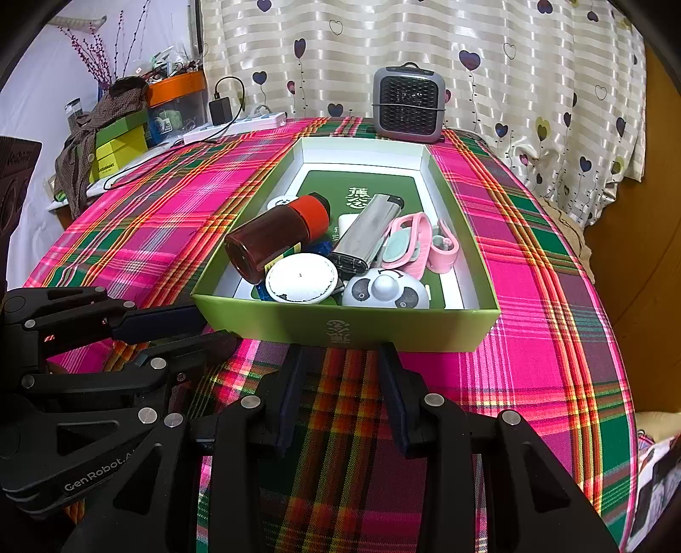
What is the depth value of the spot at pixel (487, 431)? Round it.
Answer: Maybe 7 centimeters.
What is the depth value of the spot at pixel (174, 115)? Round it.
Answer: Maybe 58 centimeters.
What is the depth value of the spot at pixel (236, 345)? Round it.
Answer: Maybe 13 centimeters.
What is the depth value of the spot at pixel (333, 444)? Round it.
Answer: Maybe 10 centimeters.
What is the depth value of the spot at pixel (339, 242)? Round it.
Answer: Maybe 14 centimeters.
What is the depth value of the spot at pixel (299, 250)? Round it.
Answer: Maybe 14 centimeters.
